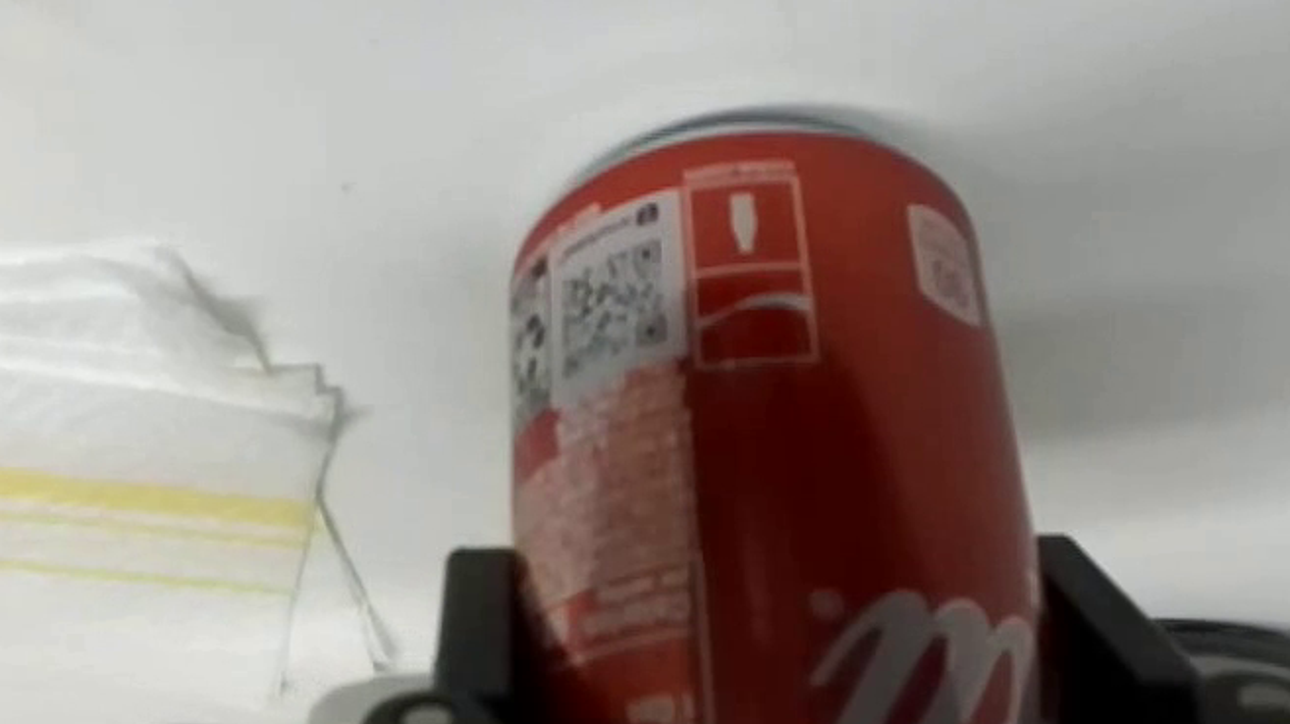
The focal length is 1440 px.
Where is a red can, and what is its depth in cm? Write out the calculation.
Pixel: (774, 528)
Endpoints: (524, 586), (1023, 501)
Size in pixels = √((1023 - 524)² + (586 - 501)²) = 506 px
True size ≈ 5.0 cm
Distance = focal length × true size / size in pixels = 1440 × 5.0 / 506 = 14.2 cm
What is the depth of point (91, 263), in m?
0.180
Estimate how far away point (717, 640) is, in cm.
13.0
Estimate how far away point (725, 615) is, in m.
0.131
